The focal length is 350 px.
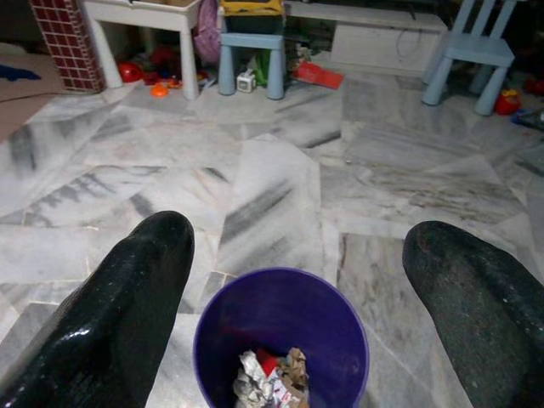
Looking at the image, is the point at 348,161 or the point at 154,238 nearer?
the point at 154,238

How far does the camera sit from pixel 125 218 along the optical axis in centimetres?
110.3

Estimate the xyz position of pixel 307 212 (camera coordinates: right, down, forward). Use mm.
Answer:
(105, 28, 1177)

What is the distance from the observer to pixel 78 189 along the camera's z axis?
3.872ft

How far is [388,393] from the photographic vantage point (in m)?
0.795

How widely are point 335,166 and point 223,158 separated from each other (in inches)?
17.44

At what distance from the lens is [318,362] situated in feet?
2.471

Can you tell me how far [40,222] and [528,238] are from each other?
5.277ft

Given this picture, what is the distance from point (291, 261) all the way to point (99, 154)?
0.862 metres

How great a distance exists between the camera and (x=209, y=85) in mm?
1749

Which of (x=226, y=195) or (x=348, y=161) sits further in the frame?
(x=348, y=161)

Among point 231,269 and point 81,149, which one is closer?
point 231,269

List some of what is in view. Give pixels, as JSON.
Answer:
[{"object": "purple bin", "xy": [280, 326]}]

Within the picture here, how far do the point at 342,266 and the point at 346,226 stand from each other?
165 mm

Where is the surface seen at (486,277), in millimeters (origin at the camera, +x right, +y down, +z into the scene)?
(43, 15, 70)

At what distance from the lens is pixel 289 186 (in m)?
1.264

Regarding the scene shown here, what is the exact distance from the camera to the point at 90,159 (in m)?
1.291

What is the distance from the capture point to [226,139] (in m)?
1.441
